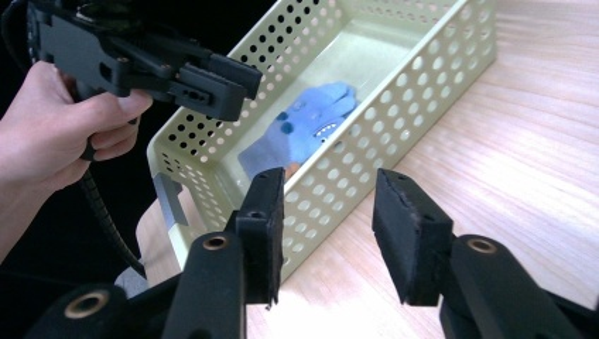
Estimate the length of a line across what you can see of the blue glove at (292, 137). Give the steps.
Actual size ≈ 13.4 cm
Edge pixels: (251, 179), (346, 84)
Size in the image = sqrt((346 - 251)^2 + (179 - 84)^2) = 134 px
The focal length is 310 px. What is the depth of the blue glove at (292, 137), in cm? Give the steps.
Distance = focal length * actual size / size in the image = 310 * 13.4 / 134 = 31.0 cm
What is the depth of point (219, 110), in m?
0.188
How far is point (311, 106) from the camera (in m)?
0.315
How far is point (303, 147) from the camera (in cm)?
28.9
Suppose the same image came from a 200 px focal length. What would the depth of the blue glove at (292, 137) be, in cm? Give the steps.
Distance = focal length * actual size / size in the image = 200 * 13.4 / 134 = 20.0 cm
